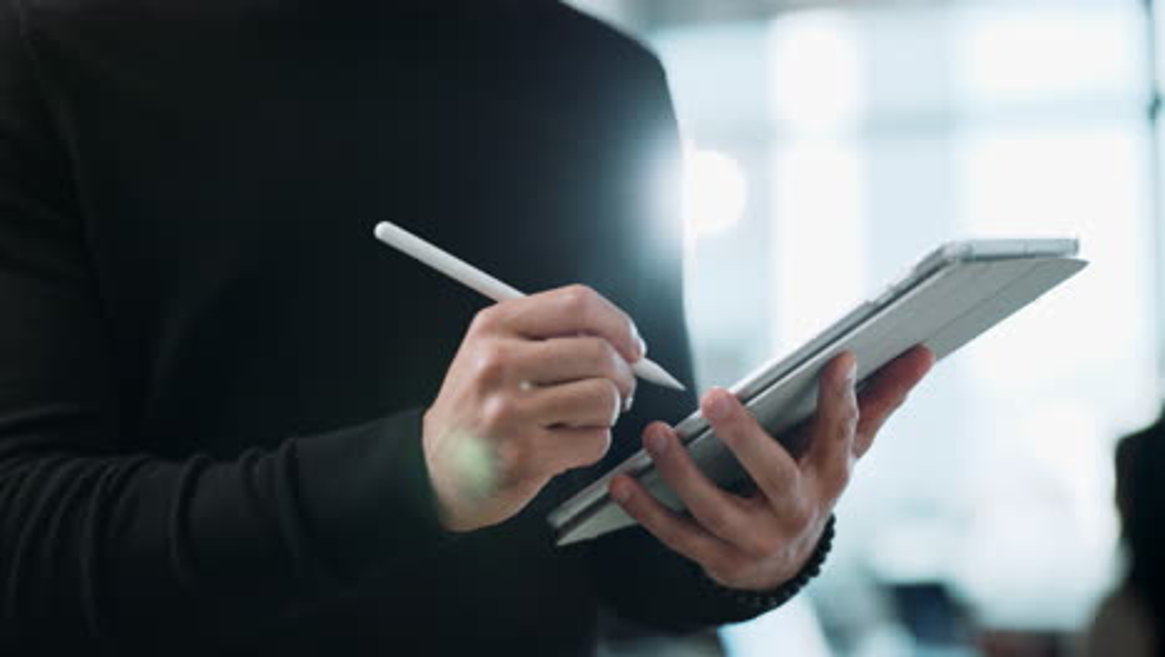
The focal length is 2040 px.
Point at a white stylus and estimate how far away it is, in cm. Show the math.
Location: (489, 284)
Edge pixels: (377, 225), (683, 389)
Size in pixels = sqrt((683 - 377)^2 + (389 - 225)^2) = 347 px
Actual size: about 15.0 cm
Depth = focal length * actual size / size in pixels = 2040 * 15.0 / 347 = 88.2 cm
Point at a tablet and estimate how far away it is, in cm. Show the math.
Location: (872, 334)
Edge pixels: (558, 528), (1071, 240)
Size in pixels = sqrt((1071 - 558)^2 + (528 - 240)^2) = 588 px
Actual size: about 26.8 cm
Depth = focal length * actual size / size in pixels = 2040 * 26.8 / 588 = 93.0 cm
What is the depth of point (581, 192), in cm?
116.1
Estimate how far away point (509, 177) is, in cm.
113.1
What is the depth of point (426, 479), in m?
0.864
